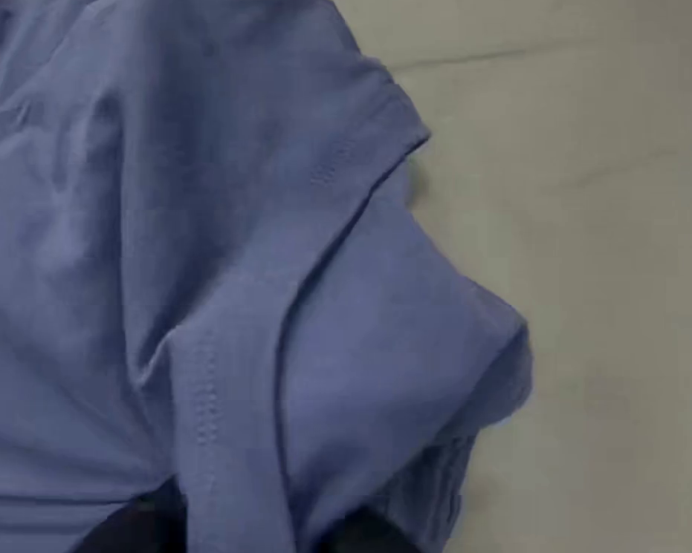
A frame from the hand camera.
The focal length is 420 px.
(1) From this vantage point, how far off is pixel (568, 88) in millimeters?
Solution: roughly 149 mm
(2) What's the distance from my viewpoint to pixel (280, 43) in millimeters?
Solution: roughly 108 mm
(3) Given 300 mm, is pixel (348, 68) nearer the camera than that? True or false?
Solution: true
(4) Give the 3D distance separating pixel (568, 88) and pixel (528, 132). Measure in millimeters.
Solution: roughly 33 mm
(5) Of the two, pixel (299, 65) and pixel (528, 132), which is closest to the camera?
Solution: pixel (299, 65)
